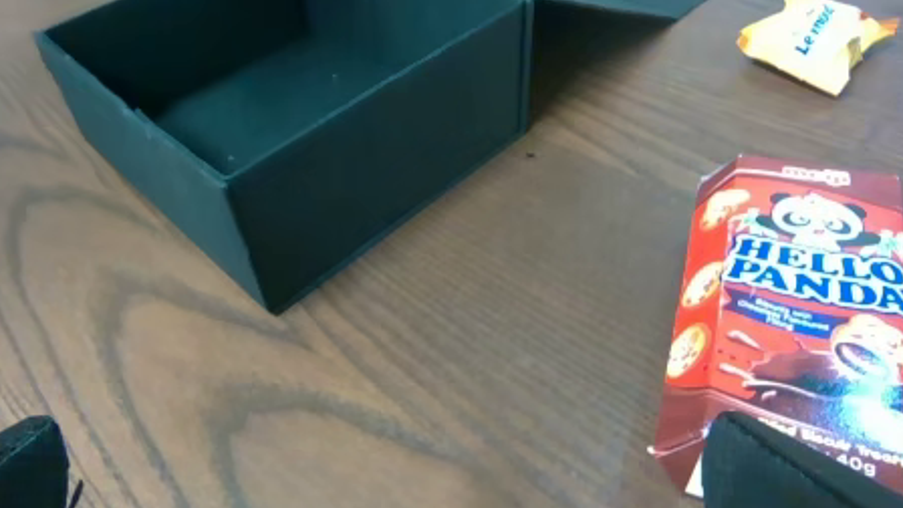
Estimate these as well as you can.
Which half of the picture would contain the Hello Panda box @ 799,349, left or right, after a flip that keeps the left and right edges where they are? right
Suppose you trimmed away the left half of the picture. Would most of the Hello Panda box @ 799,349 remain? yes
